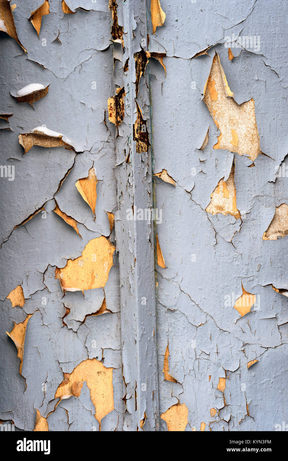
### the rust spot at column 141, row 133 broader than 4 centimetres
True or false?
false

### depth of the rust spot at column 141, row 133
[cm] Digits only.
41.8

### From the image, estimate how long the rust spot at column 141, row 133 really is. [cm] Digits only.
6.6

